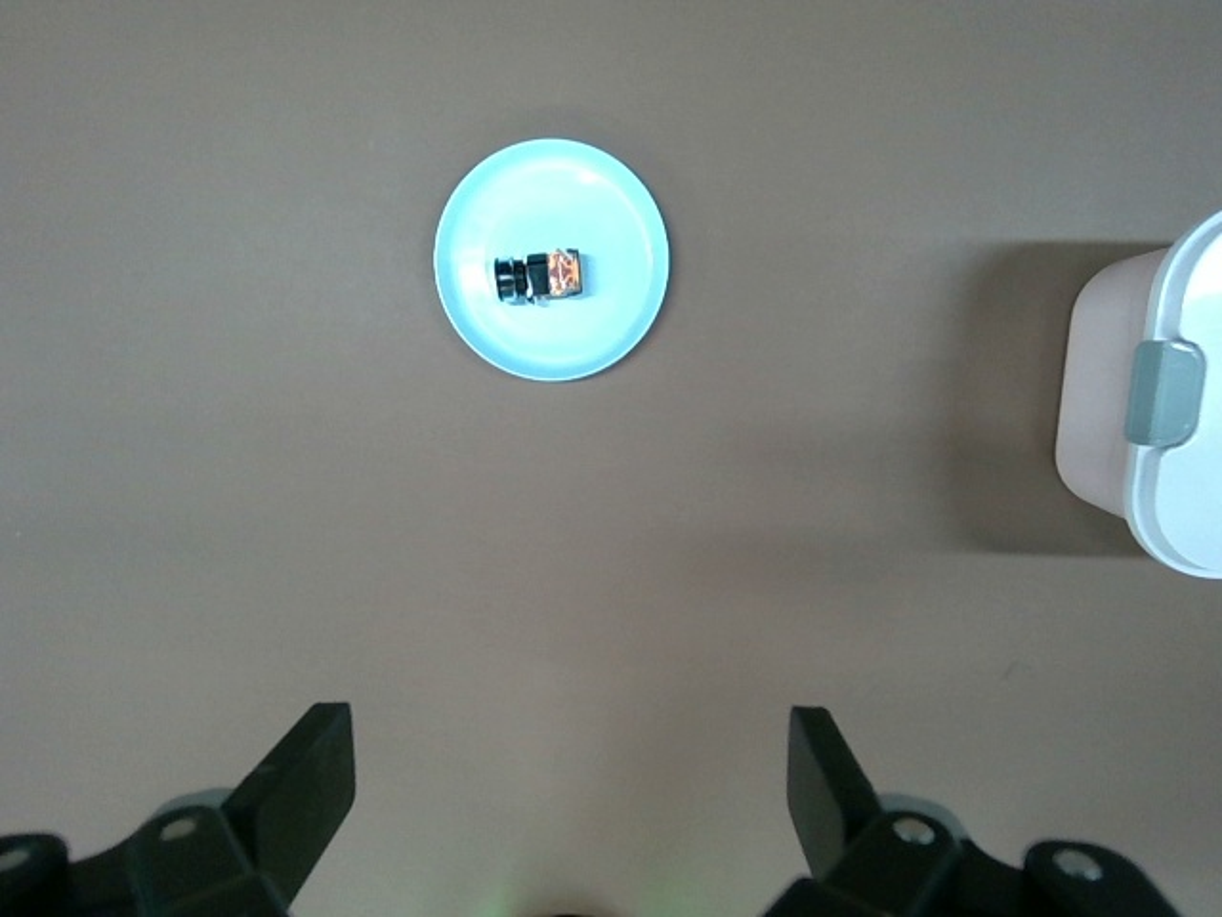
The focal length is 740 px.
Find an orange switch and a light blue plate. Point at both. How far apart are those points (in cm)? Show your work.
Orange switch: at (541, 276), depth: about 57.8 cm
Light blue plate: at (573, 203), depth: about 58.4 cm
Offset in the image plane: about 6.4 cm
Depth offset = 58.4 - 57.8 = 0.6 cm
Distance = sqrt(offset in the image plane^2 + depth offset^2) = sqrt(6.4^2 + 0.6^2) = 6.4 cm
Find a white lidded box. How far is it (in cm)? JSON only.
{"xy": [1182, 476], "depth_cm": 46.1}
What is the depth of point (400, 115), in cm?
58.2
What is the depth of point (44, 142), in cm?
59.0
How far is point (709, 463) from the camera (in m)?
0.62
